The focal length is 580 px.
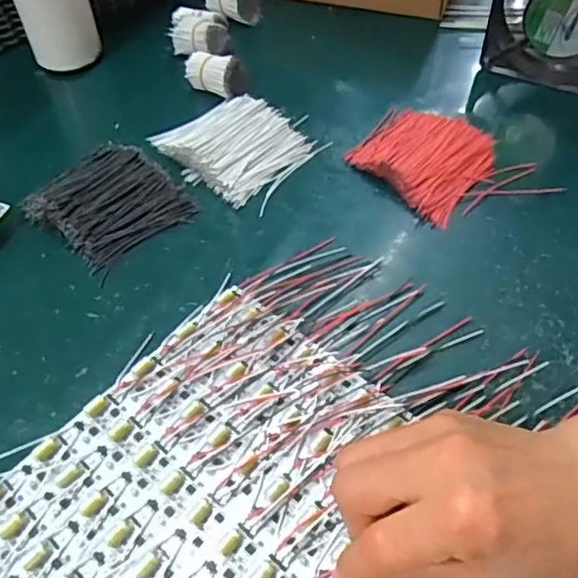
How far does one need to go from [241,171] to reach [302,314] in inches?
5.48

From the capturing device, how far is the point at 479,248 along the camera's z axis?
0.410 metres

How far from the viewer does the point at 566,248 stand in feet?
1.334

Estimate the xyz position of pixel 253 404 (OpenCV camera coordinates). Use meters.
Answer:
(-0.021, 0.067, 0.336)

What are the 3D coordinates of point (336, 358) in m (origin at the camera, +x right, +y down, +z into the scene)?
(0.029, 0.042, 0.354)

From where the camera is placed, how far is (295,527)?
296 mm

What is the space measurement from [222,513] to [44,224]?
0.834 feet

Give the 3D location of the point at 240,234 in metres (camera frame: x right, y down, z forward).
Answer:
(-0.036, -0.040, 0.423)

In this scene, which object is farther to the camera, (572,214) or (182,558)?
(572,214)

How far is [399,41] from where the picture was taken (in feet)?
1.866

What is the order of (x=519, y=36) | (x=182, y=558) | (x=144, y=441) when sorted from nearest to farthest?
(x=182, y=558)
(x=144, y=441)
(x=519, y=36)

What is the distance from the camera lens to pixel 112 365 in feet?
1.183

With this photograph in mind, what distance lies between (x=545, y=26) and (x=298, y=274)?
11.81 inches

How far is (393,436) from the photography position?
0.259 m

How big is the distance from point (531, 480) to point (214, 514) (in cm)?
15.8

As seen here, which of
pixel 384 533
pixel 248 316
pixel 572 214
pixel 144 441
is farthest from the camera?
pixel 572 214

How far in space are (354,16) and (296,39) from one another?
7.8 cm

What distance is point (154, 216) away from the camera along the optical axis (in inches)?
16.82

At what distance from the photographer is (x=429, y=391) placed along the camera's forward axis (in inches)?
13.28

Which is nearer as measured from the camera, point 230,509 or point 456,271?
point 230,509

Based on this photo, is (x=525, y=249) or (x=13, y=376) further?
(x=525, y=249)

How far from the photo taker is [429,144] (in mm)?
459

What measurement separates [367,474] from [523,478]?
0.203ft
